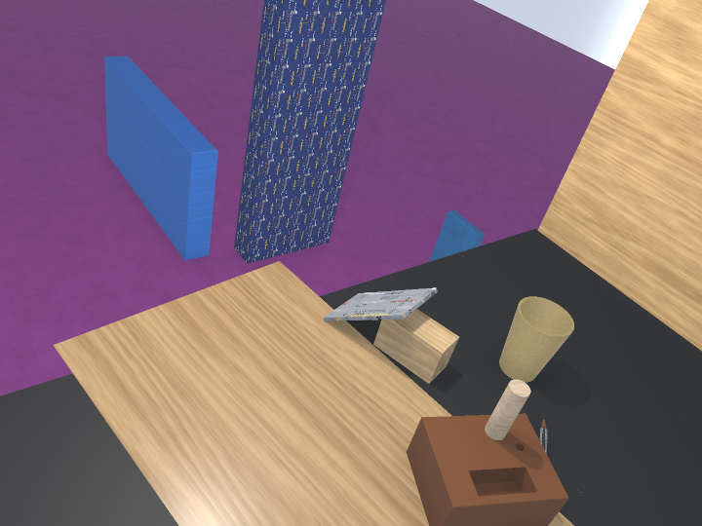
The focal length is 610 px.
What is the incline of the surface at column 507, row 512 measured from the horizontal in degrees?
about 90°
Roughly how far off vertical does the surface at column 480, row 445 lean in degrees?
about 90°
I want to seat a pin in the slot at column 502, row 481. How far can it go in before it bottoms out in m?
about 0.023 m
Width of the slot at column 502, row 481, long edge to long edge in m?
about 0.026 m
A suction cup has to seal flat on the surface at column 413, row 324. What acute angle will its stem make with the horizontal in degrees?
about 90°
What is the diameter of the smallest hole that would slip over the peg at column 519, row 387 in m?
about 0.021 m
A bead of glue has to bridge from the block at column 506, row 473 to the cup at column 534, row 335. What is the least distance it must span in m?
about 0.100 m
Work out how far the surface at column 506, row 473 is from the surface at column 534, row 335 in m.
about 0.177 m
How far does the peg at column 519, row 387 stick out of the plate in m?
about 0.065 m
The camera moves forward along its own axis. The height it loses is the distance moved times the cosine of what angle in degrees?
about 54°
